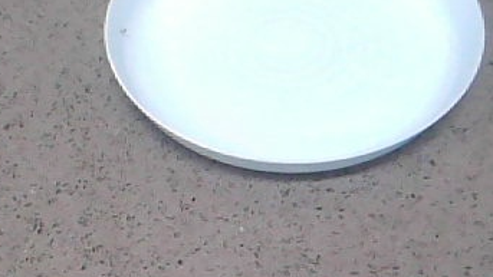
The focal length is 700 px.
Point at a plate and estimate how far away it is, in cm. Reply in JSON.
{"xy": [295, 32], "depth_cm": 37.3}
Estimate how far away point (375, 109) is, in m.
0.338
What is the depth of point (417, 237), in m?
0.297
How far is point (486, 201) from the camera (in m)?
0.305
